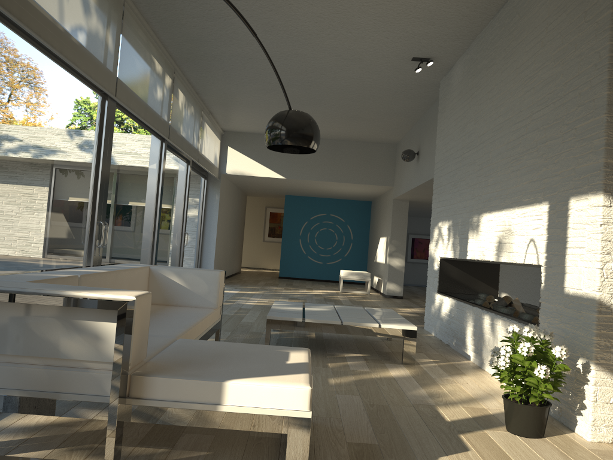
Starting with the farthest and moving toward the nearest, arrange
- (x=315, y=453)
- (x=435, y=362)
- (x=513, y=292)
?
1. (x=513, y=292)
2. (x=435, y=362)
3. (x=315, y=453)

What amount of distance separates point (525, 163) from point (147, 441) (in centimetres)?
302

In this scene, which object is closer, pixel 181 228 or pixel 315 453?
pixel 315 453

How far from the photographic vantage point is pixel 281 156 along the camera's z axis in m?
10.5

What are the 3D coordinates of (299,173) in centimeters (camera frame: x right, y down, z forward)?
(-14, -97, 1052)

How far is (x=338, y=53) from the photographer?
19.3ft

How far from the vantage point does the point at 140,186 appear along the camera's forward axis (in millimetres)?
5917

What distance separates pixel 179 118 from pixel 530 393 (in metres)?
5.71

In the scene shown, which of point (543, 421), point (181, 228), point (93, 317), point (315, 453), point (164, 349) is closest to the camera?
point (93, 317)

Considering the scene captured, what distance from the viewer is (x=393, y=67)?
623 centimetres

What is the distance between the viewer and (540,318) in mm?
3364

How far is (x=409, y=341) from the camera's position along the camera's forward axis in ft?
14.1

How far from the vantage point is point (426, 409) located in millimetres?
3065

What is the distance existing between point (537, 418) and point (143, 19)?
488 centimetres

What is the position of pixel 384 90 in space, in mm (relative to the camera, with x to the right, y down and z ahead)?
(1041, -1778, 7130)

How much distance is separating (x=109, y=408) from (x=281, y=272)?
12010 millimetres

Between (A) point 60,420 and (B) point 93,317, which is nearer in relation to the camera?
(B) point 93,317

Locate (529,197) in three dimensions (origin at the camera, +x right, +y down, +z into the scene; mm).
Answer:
(1542, -178, 3671)

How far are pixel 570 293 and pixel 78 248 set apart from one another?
12.0ft

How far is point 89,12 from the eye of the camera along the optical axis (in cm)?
411

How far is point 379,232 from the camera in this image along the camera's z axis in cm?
1203

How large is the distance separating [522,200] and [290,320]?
199cm

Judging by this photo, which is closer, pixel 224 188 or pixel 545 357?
pixel 545 357
